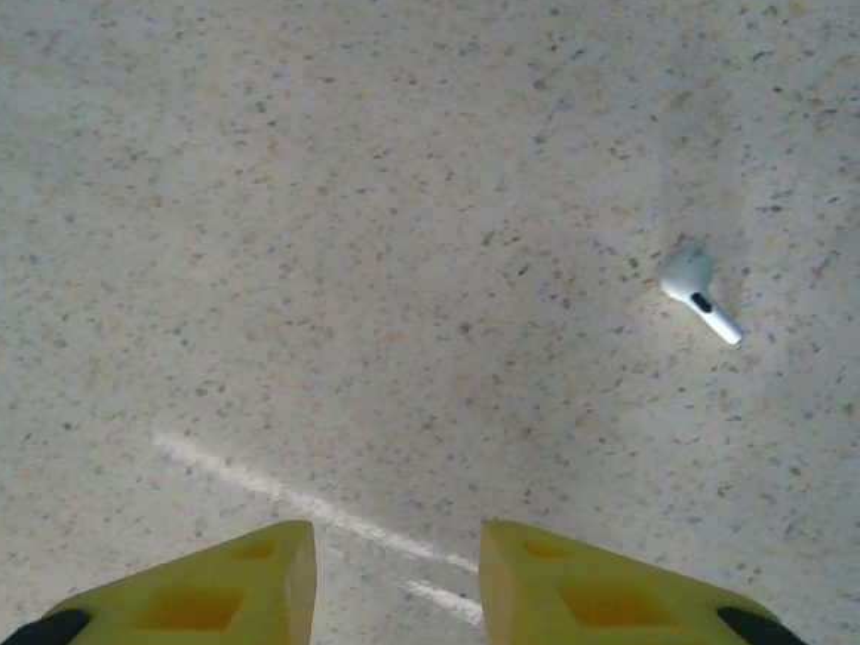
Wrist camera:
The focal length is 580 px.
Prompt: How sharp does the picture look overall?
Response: Slightly soft and grainy

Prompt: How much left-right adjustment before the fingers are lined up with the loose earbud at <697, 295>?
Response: From here, 9.0 centimeters right.

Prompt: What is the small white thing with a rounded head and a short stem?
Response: A wireless earbud

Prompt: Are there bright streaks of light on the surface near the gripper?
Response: Yes, bright streaks of light fall on the surface near the gripper fingers.

